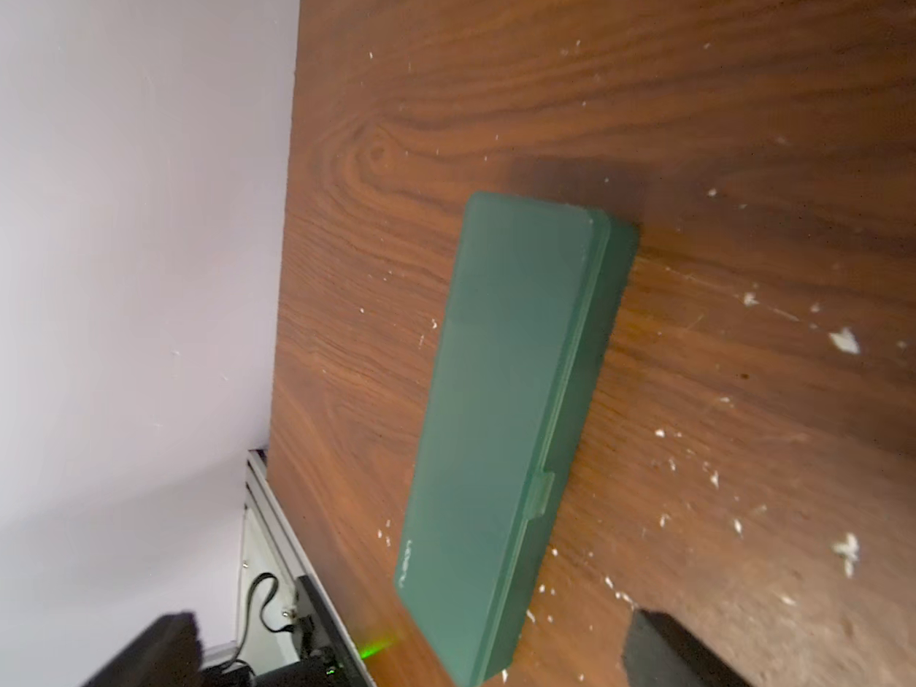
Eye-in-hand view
**real length of the green case near (542, 263) (millimeters)? Just the number.**
193

